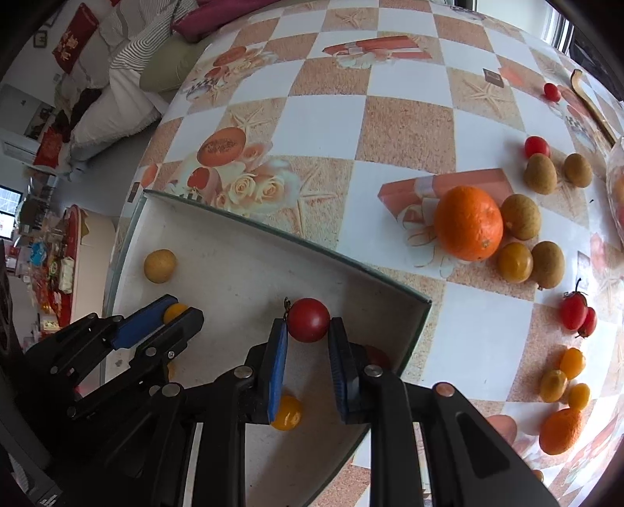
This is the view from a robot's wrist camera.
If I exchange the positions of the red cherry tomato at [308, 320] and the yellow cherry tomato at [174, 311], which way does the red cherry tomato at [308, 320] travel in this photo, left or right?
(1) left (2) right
1
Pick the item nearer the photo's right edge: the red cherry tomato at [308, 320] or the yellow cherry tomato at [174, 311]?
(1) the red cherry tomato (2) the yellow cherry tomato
1
